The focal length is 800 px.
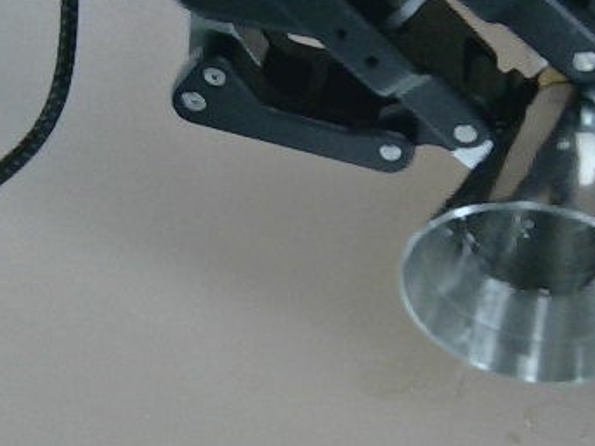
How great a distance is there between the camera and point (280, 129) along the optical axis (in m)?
0.190

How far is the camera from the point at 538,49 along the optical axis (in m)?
0.157

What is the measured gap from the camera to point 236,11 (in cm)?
16.7

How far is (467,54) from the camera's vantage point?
0.597 ft

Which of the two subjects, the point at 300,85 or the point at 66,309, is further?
the point at 66,309

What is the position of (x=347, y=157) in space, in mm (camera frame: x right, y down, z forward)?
(12, -16, 192)

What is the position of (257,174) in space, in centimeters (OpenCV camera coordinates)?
(-2.5, -3.1, 51.0)

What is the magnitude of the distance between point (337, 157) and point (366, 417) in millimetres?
427

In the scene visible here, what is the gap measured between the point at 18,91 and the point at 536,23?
46.9cm

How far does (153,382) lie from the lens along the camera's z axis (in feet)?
2.176

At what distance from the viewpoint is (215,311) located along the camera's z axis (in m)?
0.590

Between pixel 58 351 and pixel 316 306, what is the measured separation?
0.860ft

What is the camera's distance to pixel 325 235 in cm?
51.5

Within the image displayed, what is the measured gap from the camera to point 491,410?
0.536 metres

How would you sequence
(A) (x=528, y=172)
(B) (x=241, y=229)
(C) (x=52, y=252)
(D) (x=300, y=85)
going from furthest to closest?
(C) (x=52, y=252) → (B) (x=241, y=229) → (D) (x=300, y=85) → (A) (x=528, y=172)

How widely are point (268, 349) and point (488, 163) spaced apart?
45.6 cm

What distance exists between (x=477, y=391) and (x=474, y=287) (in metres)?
0.391

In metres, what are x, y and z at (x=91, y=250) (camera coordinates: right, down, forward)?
(-0.153, 0.021, 0.609)

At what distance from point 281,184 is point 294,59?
31.1 centimetres

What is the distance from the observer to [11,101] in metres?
0.562

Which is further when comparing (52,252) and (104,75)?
(52,252)

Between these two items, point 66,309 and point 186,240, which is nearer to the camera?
point 186,240

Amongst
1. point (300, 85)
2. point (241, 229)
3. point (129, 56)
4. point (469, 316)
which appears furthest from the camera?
point (241, 229)
